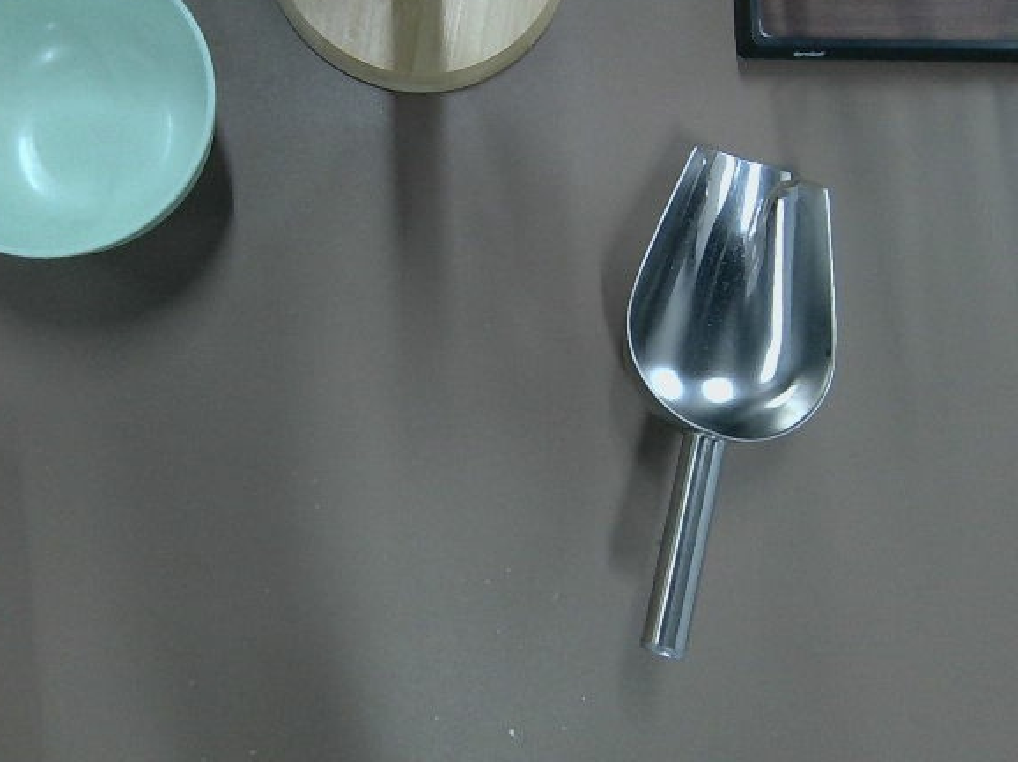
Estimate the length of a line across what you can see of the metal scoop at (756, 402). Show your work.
Actual span ≈ 7.3 cm
Opposite edges: (654, 402), (821, 402)
Span in pixels = 821 - 654 = 167 px
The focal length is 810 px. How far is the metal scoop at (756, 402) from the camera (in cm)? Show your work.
Distance from the camera = focal length * actual span / span in pixels = 810 * 7.3 / 167 = 35.4 cm
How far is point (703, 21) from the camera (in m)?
0.414
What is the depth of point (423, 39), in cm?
39.2
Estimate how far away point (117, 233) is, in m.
0.331
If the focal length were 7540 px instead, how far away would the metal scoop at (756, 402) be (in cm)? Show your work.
Distance from the camera = focal length * actual span / span in pixels = 7540 * 7.3 / 167 = 329.6 cm
